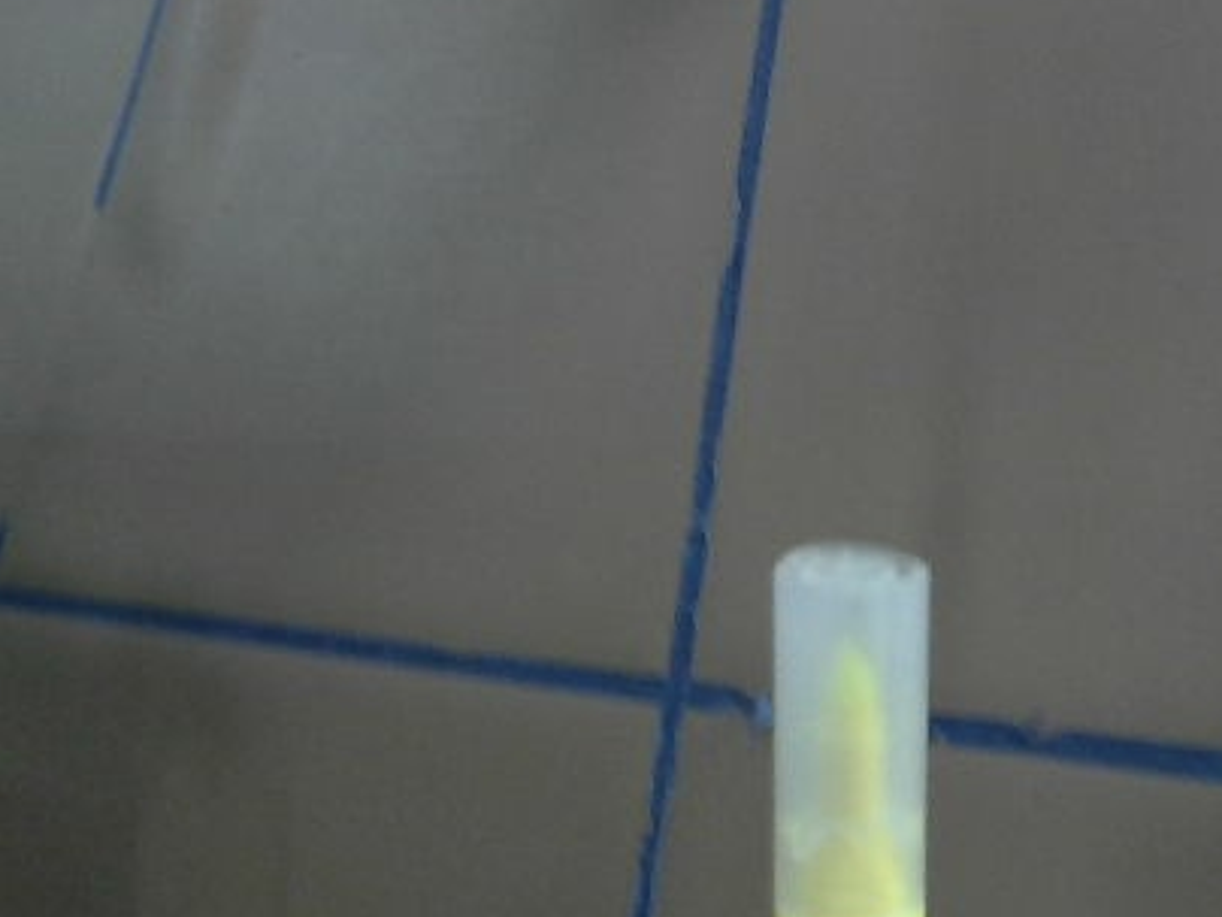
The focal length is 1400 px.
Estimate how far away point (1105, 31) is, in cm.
51.3
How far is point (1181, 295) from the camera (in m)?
0.466
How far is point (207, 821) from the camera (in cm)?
57.4
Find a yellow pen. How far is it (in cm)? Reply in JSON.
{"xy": [854, 603], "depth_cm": 13.7}
